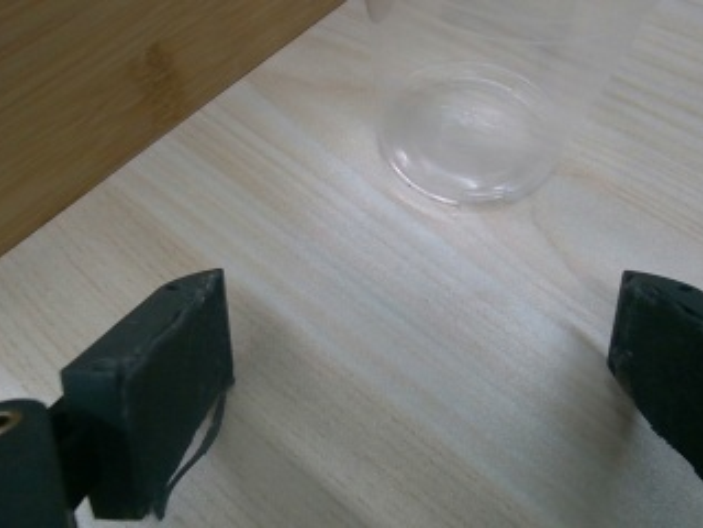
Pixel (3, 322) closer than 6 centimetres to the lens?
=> No
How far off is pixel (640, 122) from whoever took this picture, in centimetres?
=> Around 13.1 centimetres.
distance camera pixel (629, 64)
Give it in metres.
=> Pixel (629, 64) sits about 0.142 metres away.
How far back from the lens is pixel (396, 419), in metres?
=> 0.097 metres or so.
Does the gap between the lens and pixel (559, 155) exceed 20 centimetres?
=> No
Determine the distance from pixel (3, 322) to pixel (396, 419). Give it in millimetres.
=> Close to 91 millimetres.
